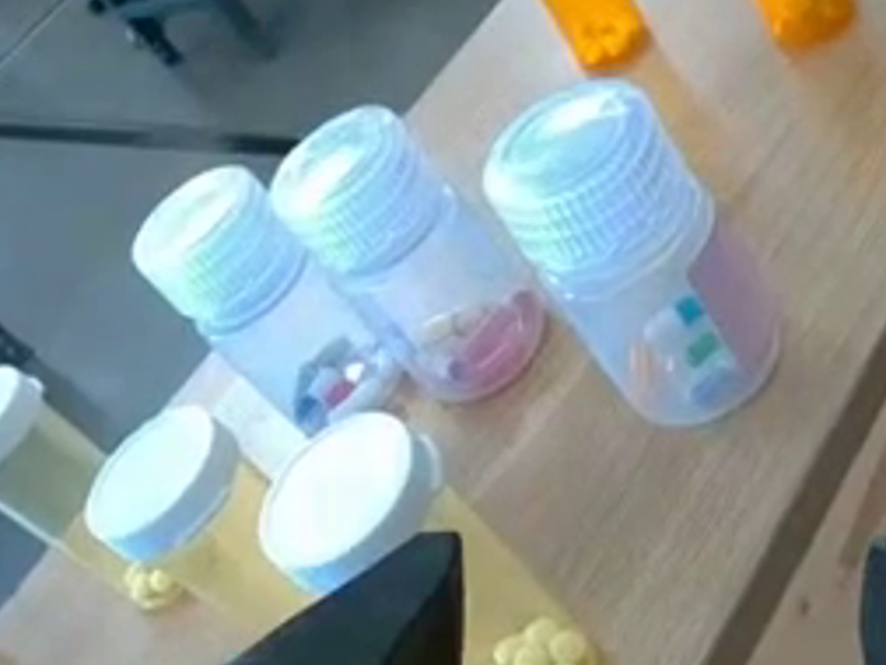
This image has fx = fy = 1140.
**Question:** Which piece, left or right, would the white cap at [173, 467] land in if the picture were sliced top to bottom at a point between the yellow medicine bottle at [358, 495] and the white cap at [173, 467]?
**Answer:** left

**Question:** Does nudging the yellow medicine bottle at [358, 495] toward the left edge of the picture mean closing in on the white cap at [173, 467] sideways?
**Answer:** yes

